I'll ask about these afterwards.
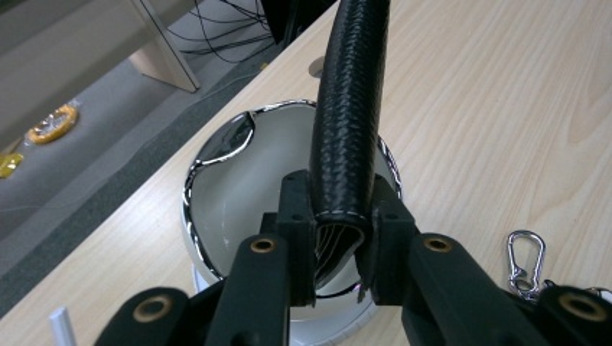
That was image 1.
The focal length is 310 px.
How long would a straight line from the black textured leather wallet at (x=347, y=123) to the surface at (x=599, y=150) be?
0.262 metres

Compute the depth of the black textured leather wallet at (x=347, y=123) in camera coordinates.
0.089 metres

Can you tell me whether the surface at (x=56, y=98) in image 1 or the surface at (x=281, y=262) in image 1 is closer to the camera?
the surface at (x=281, y=262) in image 1

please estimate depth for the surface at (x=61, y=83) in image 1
1.120 metres

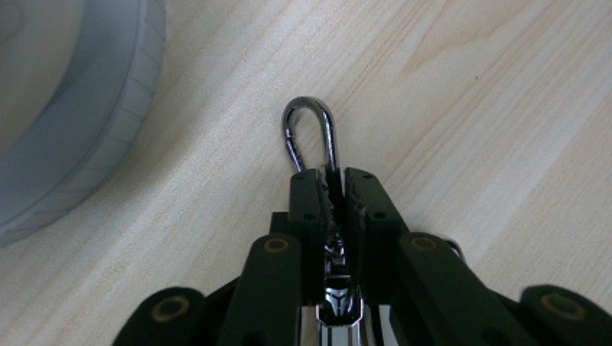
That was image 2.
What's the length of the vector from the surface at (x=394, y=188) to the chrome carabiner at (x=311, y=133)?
0.039 metres

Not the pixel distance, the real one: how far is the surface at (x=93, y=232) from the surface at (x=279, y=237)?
0.079 metres

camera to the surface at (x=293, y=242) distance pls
0.070 metres

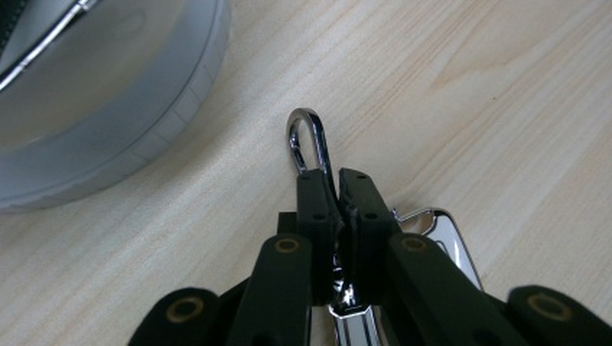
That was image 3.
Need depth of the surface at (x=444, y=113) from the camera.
0.137 metres

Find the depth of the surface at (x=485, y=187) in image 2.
0.125 metres

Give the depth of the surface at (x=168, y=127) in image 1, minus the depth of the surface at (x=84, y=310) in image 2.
1.368 metres

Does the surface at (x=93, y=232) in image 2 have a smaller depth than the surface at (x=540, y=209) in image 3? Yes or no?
yes

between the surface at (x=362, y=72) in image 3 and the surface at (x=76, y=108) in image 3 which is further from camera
the surface at (x=362, y=72) in image 3

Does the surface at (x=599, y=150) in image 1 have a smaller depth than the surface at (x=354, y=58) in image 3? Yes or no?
no

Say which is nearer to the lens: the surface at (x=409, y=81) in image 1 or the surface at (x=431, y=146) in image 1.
the surface at (x=431, y=146) in image 1

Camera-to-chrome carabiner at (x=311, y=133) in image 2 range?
0.117 metres

